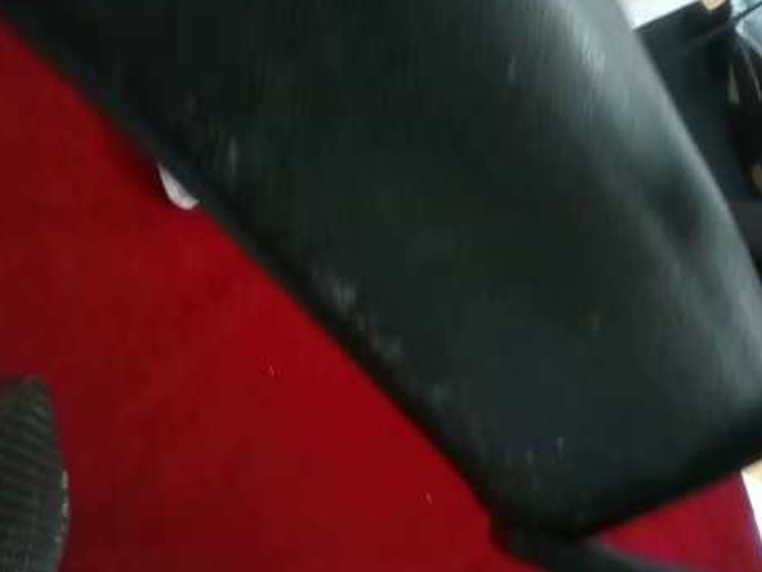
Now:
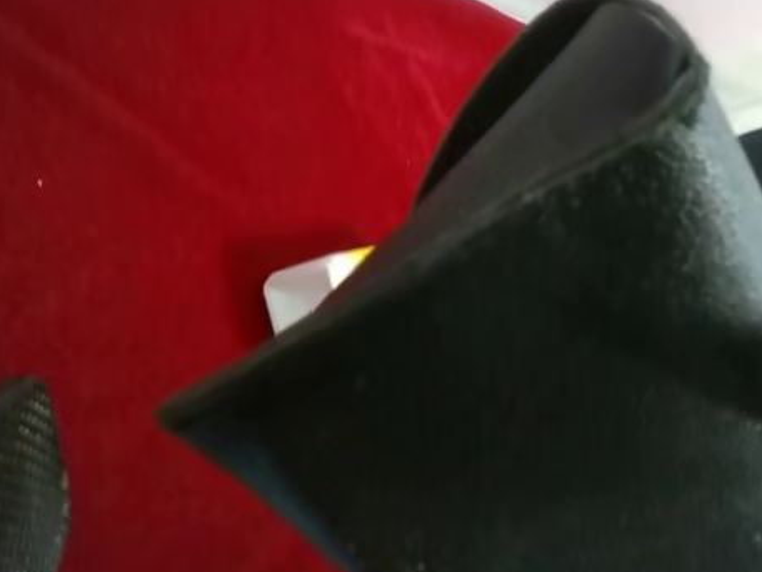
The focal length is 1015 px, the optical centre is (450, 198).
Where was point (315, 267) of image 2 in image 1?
hidden
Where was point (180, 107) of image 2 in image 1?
out of view
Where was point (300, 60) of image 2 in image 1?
out of view
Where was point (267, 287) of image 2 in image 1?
hidden
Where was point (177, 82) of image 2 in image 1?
out of view
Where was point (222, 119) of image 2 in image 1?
out of view
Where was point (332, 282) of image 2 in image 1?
hidden
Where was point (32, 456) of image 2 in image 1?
on the gripper
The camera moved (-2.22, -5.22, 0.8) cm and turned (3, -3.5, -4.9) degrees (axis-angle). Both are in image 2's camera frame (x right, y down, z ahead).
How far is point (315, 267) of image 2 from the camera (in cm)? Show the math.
Match in image 1: hidden, so can't triangulate
Depth ≈ 39.9 cm
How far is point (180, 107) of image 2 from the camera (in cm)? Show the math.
Match in image 1: out of view, so can't triangulate
Depth ≈ 41.0 cm
